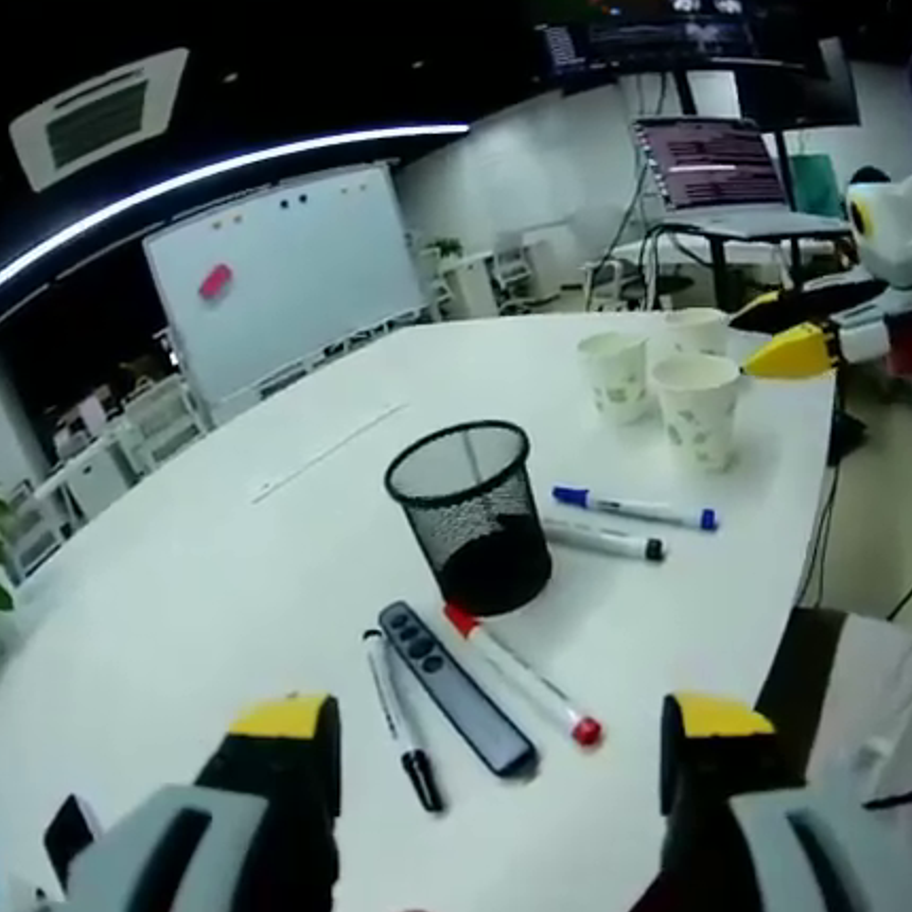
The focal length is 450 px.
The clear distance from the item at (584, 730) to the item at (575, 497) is 5 inches.
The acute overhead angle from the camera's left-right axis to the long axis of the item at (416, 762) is 70°.
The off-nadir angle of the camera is 64°.
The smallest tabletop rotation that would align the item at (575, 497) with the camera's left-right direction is 40°.
